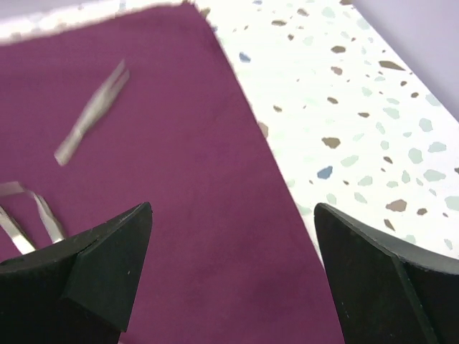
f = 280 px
Is the fingertip distance to the cloth @ (233, 275) shorter than 81 mm? Return a boolean.
Answer: false
